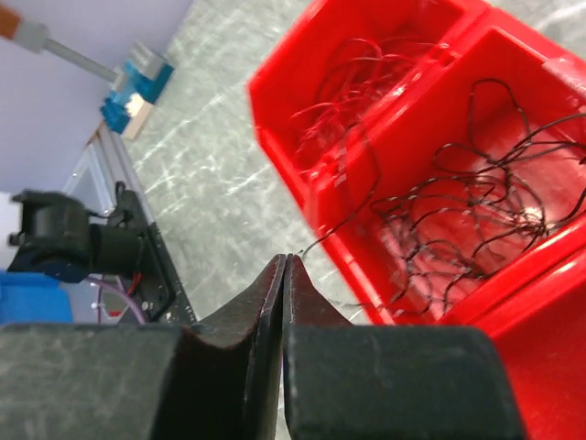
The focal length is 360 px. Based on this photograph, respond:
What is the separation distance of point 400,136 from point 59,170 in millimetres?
665

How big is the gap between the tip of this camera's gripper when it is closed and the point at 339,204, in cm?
10.9

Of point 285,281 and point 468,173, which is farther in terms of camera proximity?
point 468,173

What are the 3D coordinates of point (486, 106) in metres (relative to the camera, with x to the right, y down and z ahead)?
(0.124, -0.074, 0.237)

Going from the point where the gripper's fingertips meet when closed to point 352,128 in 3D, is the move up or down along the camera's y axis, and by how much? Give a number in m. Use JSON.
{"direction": "up", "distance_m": 0.075}

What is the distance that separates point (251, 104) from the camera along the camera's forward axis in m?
0.307

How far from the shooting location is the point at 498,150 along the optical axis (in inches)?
9.62

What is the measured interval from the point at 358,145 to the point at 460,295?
12.2 centimetres

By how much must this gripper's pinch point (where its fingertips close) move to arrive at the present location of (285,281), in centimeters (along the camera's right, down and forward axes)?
(0.1, 0.1, -3.9)

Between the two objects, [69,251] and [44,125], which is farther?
[44,125]

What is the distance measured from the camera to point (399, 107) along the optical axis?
21.1cm

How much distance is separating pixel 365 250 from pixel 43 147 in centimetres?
61.2

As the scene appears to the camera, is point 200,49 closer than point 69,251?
No

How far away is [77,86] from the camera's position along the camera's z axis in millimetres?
574

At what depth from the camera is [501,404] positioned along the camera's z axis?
0.096 ft

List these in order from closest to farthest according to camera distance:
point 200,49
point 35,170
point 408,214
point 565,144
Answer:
point 565,144, point 408,214, point 200,49, point 35,170

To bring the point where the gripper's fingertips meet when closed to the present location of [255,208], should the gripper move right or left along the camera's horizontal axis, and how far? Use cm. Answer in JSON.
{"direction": "left", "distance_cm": 4.2}

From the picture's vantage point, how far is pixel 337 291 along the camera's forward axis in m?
0.301

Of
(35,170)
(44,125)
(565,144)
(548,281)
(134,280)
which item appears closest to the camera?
(548,281)

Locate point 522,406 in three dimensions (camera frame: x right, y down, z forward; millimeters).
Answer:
(132, 112, 211)

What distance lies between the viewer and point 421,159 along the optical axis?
248mm

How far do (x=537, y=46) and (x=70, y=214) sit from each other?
0.430m

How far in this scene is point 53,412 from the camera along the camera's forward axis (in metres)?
0.029

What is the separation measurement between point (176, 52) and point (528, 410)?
23.04 inches

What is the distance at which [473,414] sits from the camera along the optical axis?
0.093 feet

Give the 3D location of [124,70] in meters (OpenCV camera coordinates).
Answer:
(-0.262, -0.220, 0.532)

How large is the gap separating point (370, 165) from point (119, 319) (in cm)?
41.4
